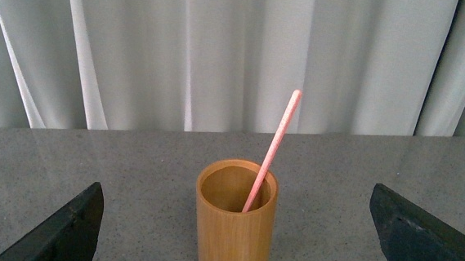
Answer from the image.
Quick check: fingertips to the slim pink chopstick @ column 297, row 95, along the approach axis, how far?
20.3cm

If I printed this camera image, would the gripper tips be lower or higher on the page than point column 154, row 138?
lower

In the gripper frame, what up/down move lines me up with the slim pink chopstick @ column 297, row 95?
down 6.5cm

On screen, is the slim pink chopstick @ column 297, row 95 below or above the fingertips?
above

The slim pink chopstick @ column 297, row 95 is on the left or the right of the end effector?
right

